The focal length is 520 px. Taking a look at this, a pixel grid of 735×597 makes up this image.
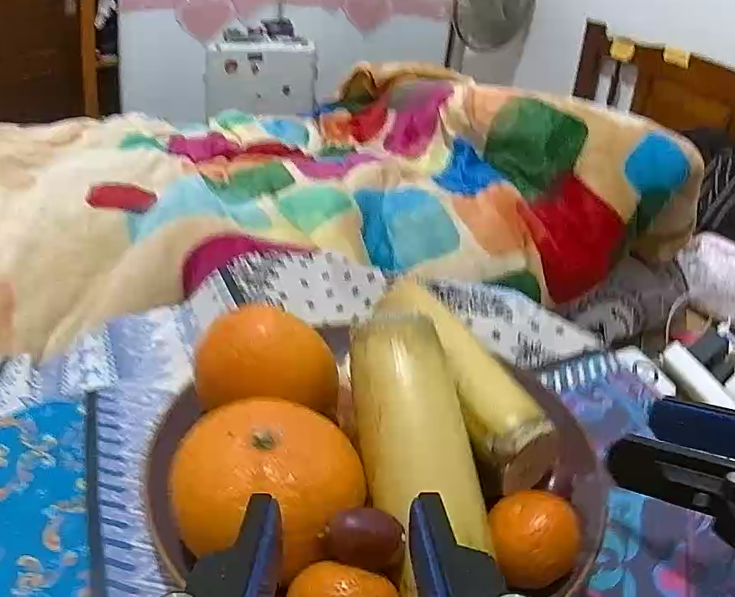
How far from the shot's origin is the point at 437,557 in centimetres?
8.9

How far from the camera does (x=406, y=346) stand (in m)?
0.184

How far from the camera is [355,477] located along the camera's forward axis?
0.158m

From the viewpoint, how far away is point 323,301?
1.333 ft

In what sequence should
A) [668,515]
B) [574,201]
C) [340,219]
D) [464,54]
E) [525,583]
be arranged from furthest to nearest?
1. [464,54]
2. [574,201]
3. [340,219]
4. [668,515]
5. [525,583]

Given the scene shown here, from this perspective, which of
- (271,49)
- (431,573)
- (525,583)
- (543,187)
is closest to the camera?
(431,573)

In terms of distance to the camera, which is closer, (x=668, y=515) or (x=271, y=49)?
(x=668, y=515)

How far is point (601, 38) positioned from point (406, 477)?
67.77 inches

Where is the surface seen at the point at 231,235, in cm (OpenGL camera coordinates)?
(-11.5, 5.6, -43.1)

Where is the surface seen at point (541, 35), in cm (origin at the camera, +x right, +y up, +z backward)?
(64.7, 100.9, -169.0)

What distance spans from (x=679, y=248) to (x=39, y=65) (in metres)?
2.548

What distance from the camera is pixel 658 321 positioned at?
70.2 cm

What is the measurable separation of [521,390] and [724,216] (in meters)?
0.985

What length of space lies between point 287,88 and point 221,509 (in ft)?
5.402

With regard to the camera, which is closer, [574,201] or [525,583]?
[525,583]

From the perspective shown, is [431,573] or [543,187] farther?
[543,187]

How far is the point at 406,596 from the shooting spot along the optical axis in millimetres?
134

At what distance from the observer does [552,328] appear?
329 mm

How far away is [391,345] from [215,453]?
0.073 meters

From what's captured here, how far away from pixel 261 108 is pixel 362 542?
1.653 meters

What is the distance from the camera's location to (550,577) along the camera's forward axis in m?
0.150

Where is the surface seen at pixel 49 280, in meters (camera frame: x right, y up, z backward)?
(-0.289, 0.026, -0.409)

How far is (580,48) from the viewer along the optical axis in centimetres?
153.5
